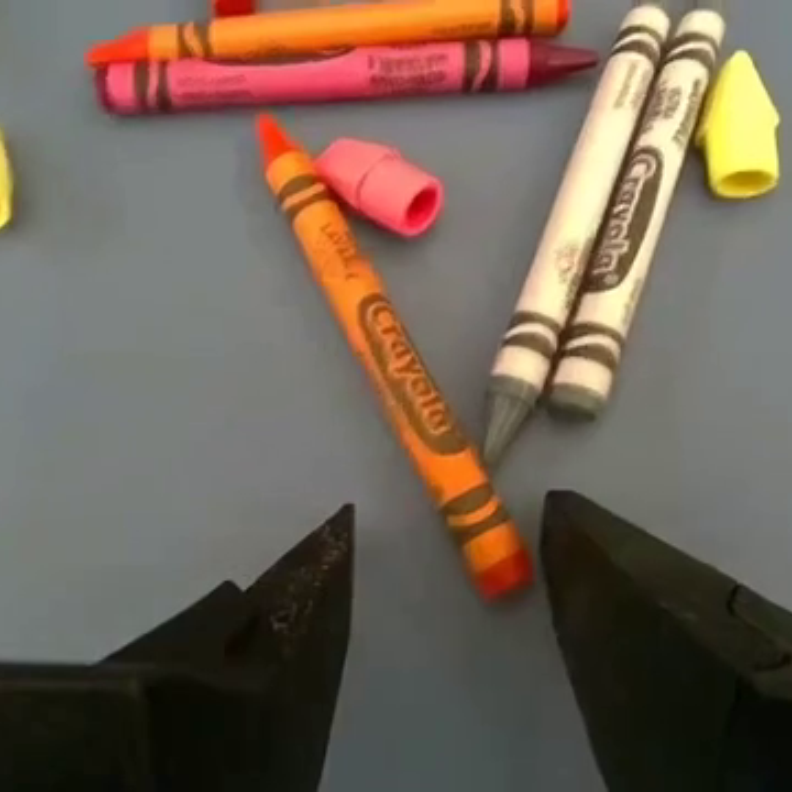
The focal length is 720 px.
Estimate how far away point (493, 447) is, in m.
0.11
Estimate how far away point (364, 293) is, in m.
0.11
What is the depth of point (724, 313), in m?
0.12
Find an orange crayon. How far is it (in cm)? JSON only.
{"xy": [353, 287], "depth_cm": 11.4}
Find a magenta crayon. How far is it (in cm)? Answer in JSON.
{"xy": [513, 64], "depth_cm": 12.8}
